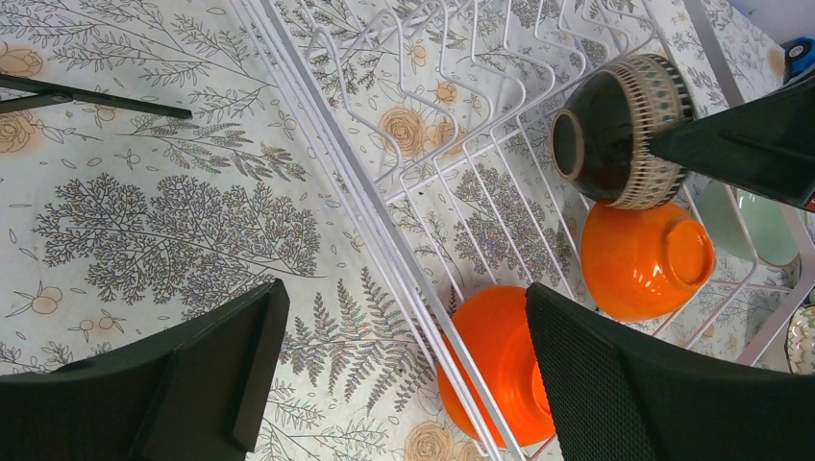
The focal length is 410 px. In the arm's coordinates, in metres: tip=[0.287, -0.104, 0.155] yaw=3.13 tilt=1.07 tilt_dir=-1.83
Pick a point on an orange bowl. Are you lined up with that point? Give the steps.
Orange bowl: pixel (646, 249)
Going straight down, the gripper lands at: (318, 289)
Offset right in the picture ≈ 0.236 m
Offset up in the picture ≈ 0.033 m
Picture right, in the arm's axes = (cos(yaw), sin(yaw)) = (cos(3.13), sin(3.13)) = (-1.000, 0.012)
Picture up, in the arm's axes = (-sin(yaw), cos(yaw)) = (-0.012, -1.000)
Move = offset right × picture right + offset up × picture up = 0.236 × (-1.000, 0.012) + 0.033 × (-0.012, -1.000) = (-0.236, -0.030) m
Goal = tip + move = (0.287, -0.104) + (-0.236, -0.030) = (0.051, -0.134) m
Length of the move = √((-0.236)² + (-0.030)²) = 0.238 m
Lined up (within 0.02 m)? 0.238 ≥ 0.02, so no
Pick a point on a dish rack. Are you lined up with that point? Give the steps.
Dish rack: pixel (586, 33)
Going straight down, the gripper lands at: (318, 289)
Offset right in the picture ≈ 0.262 m
Offset up in the picture ≈ 0.262 m
Picture right, in the arm's axes = (cos(yaw), sin(yaw)) = (cos(3.13), sin(3.13)) = (-1.000, 0.012)
Picture up, in the arm's axes = (-sin(yaw), cos(yaw)) = (-0.012, -1.000)
Move = offset right × picture right + offset up × picture up = 0.262 × (-1.000, 0.012) + 0.262 × (-0.012, -1.000) = (-0.265, -0.259) m
Goal = tip + move = (0.287, -0.104) + (-0.265, -0.259) = (0.022, -0.363) m
Length of the move = √((-0.265)² + (-0.259)²) = 0.371 m
Lined up (within 0.02 m)? 0.371 ≥ 0.02, so no
